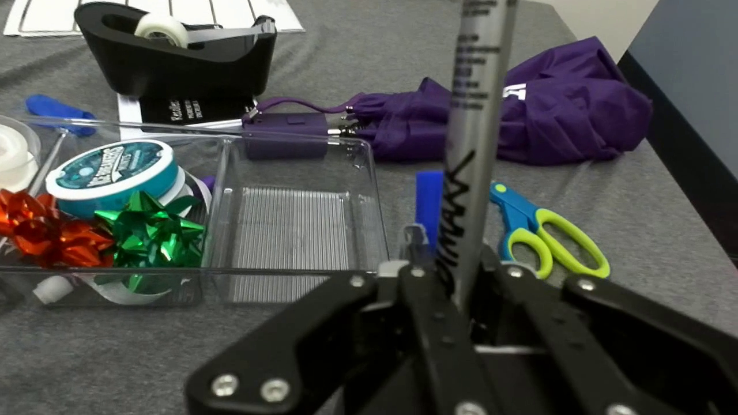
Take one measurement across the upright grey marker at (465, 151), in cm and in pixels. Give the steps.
True size ≈ 1.4 cm
Edges: (445, 149), (495, 156)
Apparent size = √((495 - 445)² + (156 - 149)²) = 50 px
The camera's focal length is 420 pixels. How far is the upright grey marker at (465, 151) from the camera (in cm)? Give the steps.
Distance = focal length × true size / apparent size = 420 × 1.4 / 50 = 11.8 cm
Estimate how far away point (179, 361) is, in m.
0.256
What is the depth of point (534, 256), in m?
0.361
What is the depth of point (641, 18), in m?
0.819
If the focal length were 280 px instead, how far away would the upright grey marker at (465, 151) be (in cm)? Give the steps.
Distance = focal length × true size / apparent size = 280 × 1.4 / 50 = 7.8 cm
